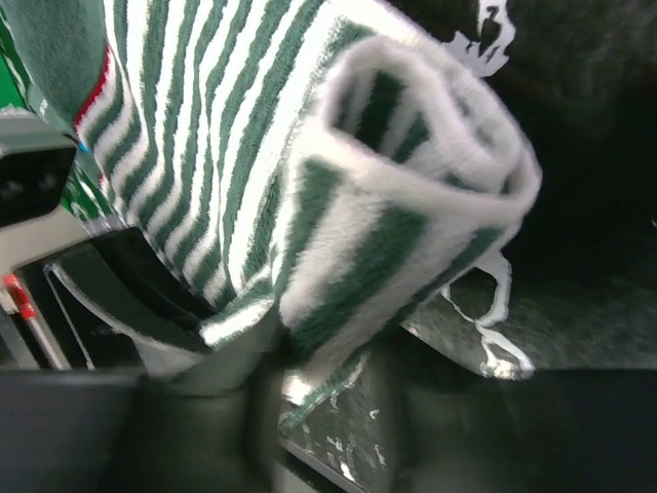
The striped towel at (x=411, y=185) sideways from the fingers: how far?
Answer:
0.014 metres to the right
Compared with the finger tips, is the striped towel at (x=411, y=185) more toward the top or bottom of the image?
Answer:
top
